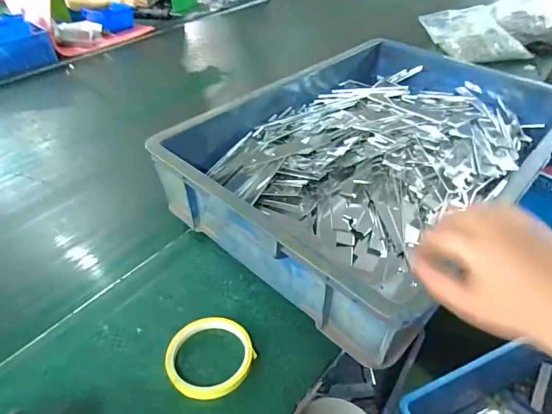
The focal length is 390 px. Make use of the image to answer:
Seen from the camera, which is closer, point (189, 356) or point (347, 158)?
point (189, 356)

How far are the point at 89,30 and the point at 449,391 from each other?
4.975 ft

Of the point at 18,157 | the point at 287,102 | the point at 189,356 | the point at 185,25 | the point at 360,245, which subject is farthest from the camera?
the point at 185,25

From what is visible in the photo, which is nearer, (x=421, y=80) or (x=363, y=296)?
(x=363, y=296)

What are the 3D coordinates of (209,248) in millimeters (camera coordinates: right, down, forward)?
(-97, 60, 574)

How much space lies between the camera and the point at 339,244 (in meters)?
0.556

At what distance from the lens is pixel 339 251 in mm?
547

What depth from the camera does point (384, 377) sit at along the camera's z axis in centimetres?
117.6

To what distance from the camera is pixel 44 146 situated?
837mm

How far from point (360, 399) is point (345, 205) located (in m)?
0.819

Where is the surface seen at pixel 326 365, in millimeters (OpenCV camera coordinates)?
(57, 178, 437)

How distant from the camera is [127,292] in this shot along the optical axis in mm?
519

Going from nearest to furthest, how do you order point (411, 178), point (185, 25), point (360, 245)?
1. point (360, 245)
2. point (411, 178)
3. point (185, 25)

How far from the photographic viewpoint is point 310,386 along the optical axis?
1.398 feet

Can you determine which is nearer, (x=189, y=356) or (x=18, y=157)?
(x=189, y=356)

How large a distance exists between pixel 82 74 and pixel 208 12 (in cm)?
62.4

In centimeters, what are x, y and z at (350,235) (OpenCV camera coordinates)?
(10.9, 4.1, 56.7)

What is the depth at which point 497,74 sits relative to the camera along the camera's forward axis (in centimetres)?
74.1

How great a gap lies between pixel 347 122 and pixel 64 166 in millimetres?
551

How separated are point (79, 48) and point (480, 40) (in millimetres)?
1166

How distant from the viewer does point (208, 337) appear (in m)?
0.463

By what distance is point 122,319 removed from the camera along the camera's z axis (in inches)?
19.25

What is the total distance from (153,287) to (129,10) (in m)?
1.185
